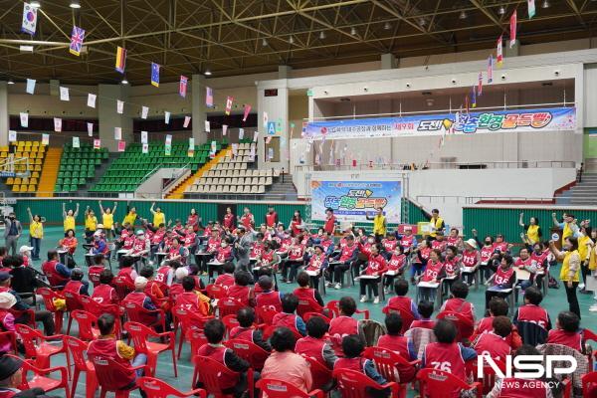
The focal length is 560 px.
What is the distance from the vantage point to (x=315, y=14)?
2938 centimetres

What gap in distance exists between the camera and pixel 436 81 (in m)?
28.4

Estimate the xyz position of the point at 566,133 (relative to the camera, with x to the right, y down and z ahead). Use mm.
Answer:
(13083, -3180, 27109)

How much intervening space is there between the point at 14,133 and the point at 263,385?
108 feet

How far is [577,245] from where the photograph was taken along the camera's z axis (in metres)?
12.1

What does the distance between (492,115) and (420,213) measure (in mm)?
5262

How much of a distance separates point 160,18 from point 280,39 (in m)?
6.81

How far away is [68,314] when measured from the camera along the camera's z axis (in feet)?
37.8

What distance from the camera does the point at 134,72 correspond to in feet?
131

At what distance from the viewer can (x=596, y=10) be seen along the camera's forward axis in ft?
87.0

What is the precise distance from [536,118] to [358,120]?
319 inches

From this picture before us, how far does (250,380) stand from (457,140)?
86.6 feet

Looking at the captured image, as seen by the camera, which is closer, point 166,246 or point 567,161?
point 166,246

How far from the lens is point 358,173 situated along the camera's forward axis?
1004 inches

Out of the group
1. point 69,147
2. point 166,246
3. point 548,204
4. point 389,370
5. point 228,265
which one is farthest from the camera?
point 69,147

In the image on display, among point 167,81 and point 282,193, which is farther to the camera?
point 167,81

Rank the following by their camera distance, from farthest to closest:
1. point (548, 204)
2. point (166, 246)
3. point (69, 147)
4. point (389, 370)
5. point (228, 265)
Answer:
point (69, 147)
point (548, 204)
point (166, 246)
point (228, 265)
point (389, 370)

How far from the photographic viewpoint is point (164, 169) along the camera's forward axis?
3634 cm

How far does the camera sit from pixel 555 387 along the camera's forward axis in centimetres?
548

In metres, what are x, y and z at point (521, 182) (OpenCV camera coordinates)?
(9.62, -0.71, 23.94)

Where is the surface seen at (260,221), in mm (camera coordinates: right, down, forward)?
(-1949, 1139, 28266)

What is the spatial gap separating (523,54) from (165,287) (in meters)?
27.1

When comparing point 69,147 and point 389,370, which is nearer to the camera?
point 389,370
